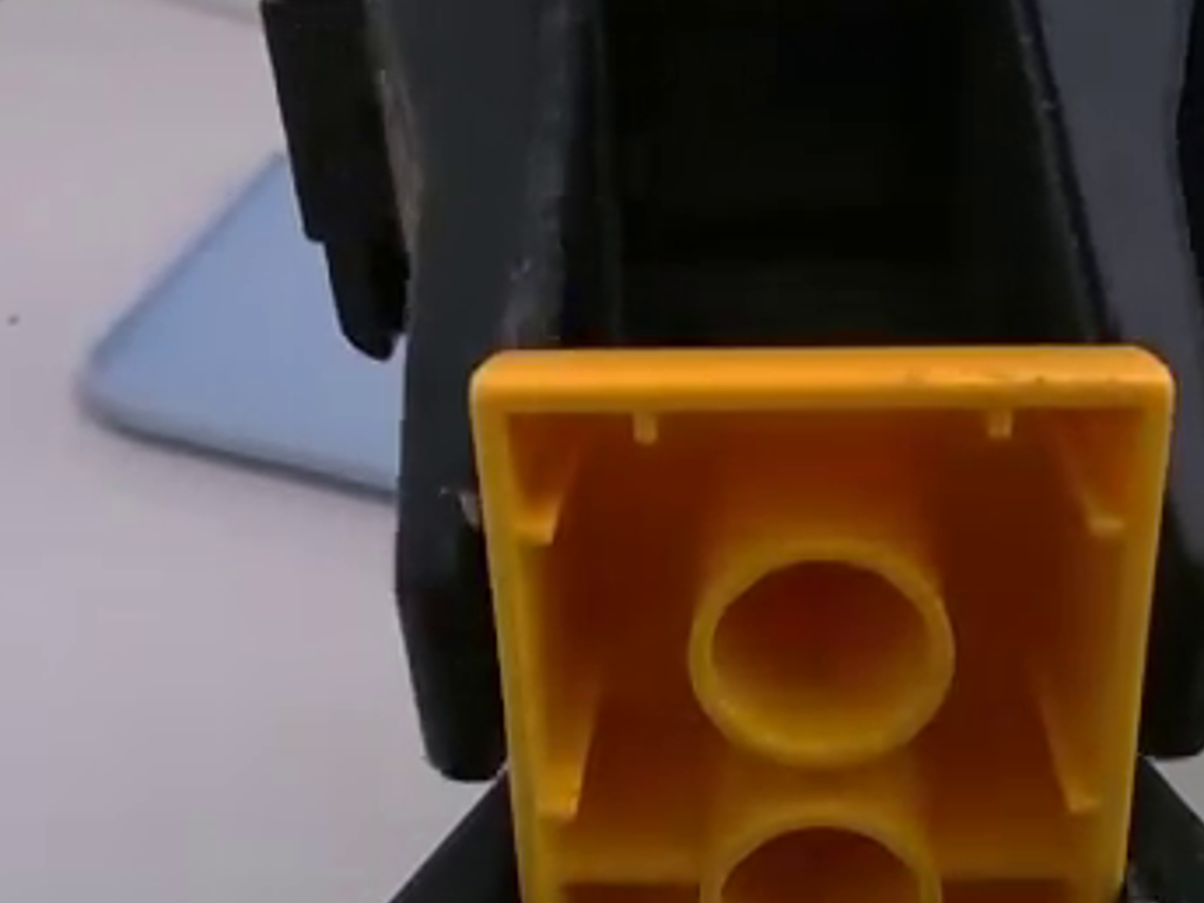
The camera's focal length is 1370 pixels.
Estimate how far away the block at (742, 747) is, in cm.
7.0
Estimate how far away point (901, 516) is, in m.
0.068
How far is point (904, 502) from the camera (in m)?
0.069
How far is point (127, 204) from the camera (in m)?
0.643
